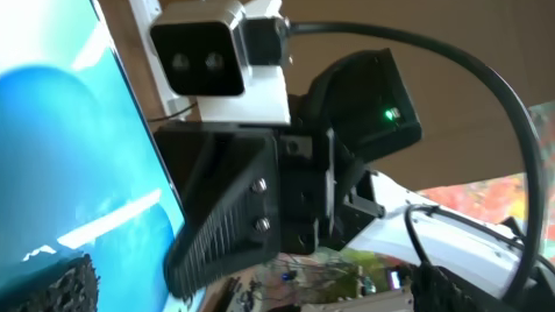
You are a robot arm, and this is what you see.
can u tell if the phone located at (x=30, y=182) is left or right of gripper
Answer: left
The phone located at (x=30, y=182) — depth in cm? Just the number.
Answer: 8.3
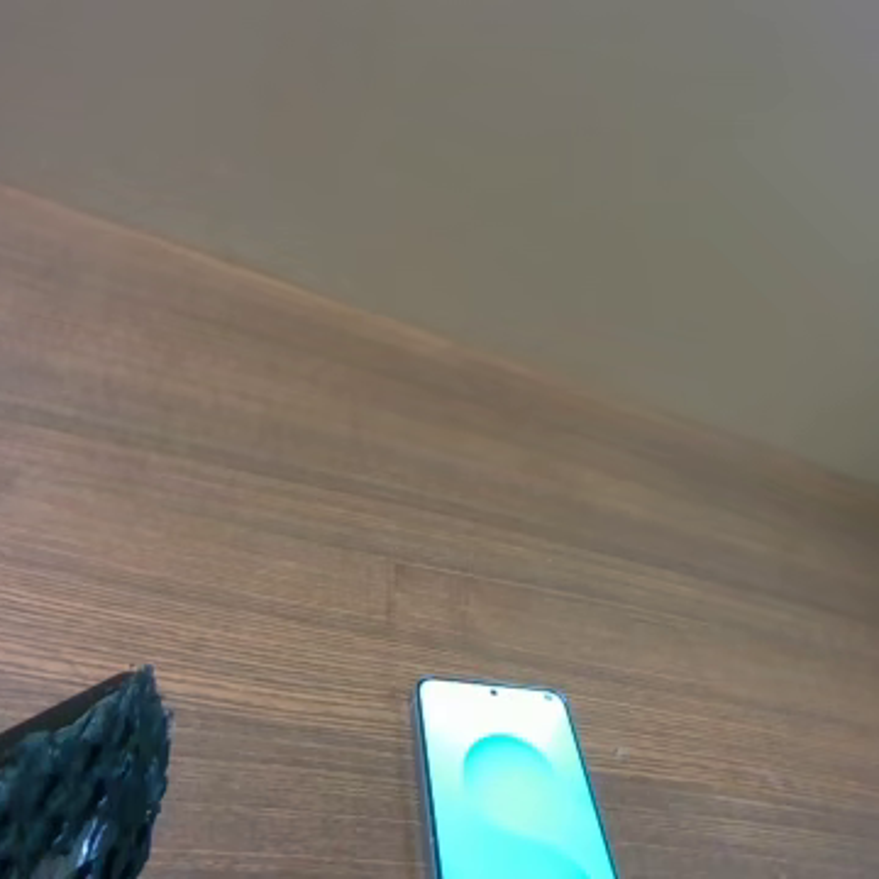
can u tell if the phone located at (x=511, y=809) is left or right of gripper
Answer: left
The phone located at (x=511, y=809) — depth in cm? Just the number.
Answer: 29.3
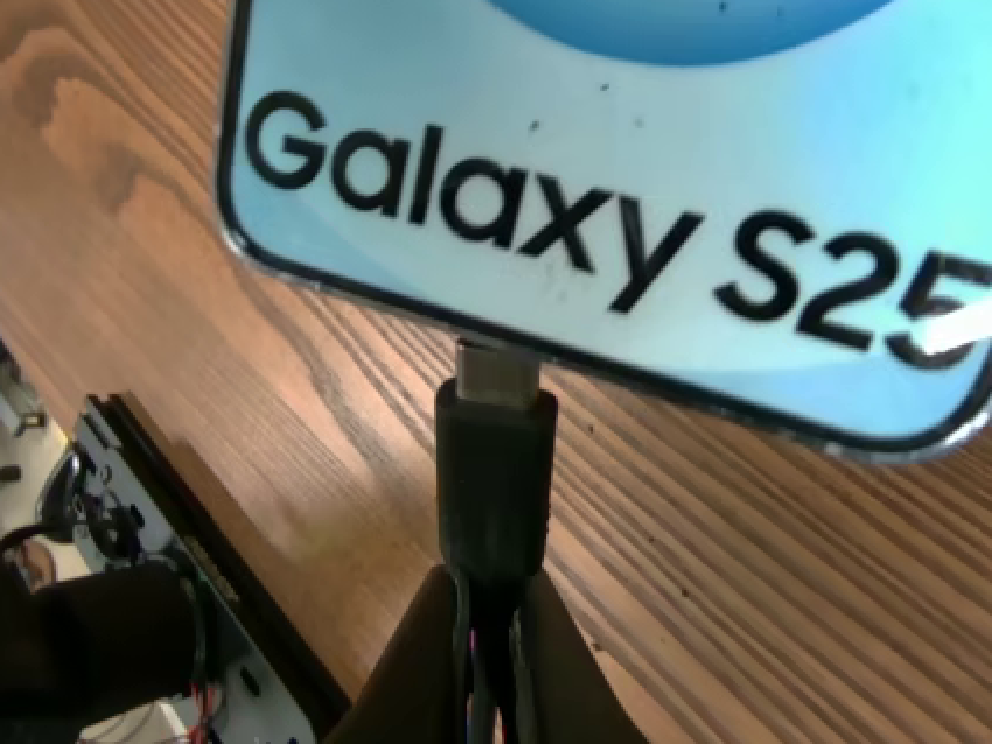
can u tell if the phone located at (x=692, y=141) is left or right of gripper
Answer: right
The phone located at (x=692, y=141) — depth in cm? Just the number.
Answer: 5.8
